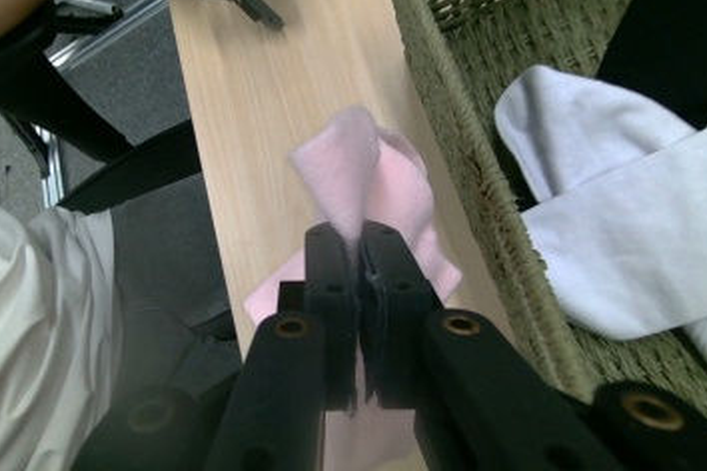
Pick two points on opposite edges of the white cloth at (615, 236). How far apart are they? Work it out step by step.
Physical size ≈ 13.0 cm
Opposite edges: (615, 88), (615, 338)
Apparent size = 338 - 88 = 250 px
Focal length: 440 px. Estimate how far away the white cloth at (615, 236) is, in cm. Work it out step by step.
Depth = focal length * physical size / apparent size = 440 * 13.0 / 250 = 22.9 cm
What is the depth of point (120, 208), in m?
0.502
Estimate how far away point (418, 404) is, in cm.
7.9
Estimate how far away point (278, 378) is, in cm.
6.0
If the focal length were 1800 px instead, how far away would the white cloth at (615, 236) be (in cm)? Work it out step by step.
Depth = focal length * physical size / apparent size = 1800 * 13.0 / 250 = 93.6 cm
